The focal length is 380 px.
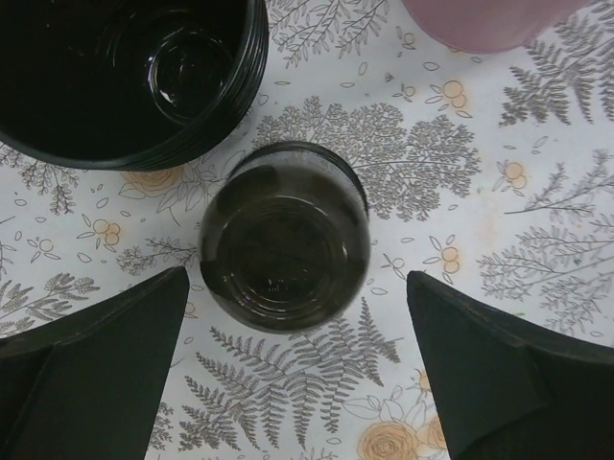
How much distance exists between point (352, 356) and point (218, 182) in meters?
0.14

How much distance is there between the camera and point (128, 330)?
0.327ft

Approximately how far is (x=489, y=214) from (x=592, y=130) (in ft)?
0.24

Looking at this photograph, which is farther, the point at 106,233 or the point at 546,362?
the point at 106,233

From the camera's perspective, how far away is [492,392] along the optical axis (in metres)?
0.08

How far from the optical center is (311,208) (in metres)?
0.12

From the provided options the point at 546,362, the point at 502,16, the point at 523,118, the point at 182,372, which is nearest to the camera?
the point at 546,362

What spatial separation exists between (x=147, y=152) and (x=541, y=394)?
105 mm

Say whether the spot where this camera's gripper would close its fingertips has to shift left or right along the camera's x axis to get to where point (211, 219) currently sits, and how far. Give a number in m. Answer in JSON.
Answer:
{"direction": "left", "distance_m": 0.029}

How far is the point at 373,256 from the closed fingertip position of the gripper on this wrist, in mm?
91

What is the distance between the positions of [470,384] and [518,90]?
187 mm

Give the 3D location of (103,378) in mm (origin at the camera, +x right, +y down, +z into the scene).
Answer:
(-46, 34, 87)

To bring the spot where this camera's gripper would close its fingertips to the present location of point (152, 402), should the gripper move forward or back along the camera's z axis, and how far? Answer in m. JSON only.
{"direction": "back", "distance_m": 0.032}

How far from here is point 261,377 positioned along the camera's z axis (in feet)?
0.79

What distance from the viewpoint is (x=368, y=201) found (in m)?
0.22

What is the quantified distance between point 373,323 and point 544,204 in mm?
124

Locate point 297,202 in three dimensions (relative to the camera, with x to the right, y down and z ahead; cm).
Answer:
(-0.1, -1.0, 12.2)

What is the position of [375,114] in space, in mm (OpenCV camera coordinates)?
(44, -68, 215)

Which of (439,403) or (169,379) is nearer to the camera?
(439,403)

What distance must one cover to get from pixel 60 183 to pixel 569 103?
301mm

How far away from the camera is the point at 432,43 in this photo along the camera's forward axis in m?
0.21

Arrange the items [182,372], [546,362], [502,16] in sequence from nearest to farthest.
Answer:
[546,362] < [502,16] < [182,372]

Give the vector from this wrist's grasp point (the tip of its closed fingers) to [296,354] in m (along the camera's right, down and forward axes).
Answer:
(0.000, 0.058, 0.088)

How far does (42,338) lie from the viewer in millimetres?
79

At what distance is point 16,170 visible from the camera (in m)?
0.22

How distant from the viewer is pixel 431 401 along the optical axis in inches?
9.50
